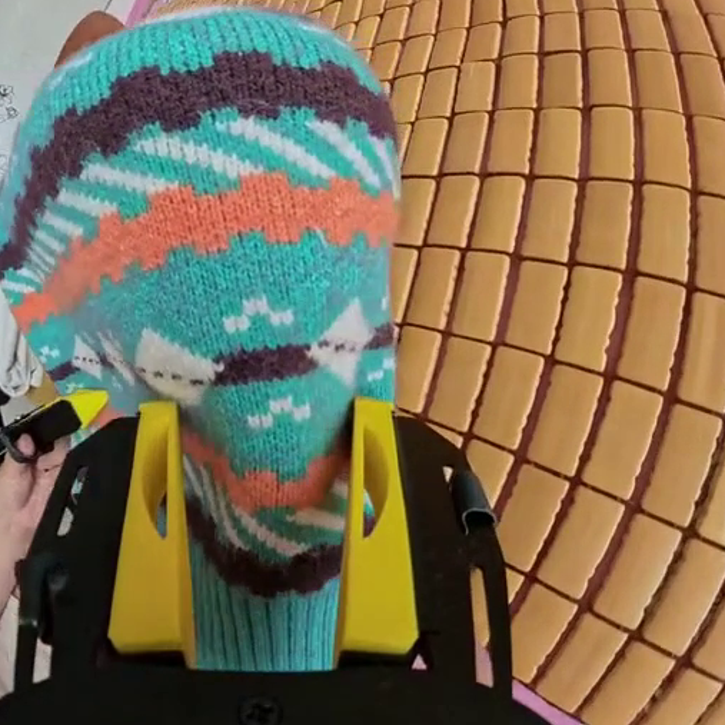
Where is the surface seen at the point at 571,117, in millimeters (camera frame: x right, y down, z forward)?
(96, -104, 150)

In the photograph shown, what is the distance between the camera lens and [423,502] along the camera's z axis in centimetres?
8.5

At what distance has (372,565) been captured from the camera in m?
0.070

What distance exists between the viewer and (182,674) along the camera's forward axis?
41mm

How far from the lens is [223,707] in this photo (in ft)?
0.126

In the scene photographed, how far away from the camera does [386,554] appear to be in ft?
0.240

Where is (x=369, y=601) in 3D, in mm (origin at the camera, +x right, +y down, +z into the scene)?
(3, 42, 64)

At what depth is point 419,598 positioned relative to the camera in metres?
0.066

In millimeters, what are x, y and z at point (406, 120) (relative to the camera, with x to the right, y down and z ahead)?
(30, -132, 204)

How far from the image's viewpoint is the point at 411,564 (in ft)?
0.236

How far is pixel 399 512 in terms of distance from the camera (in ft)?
0.270

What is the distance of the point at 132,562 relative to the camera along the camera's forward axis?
5.9cm
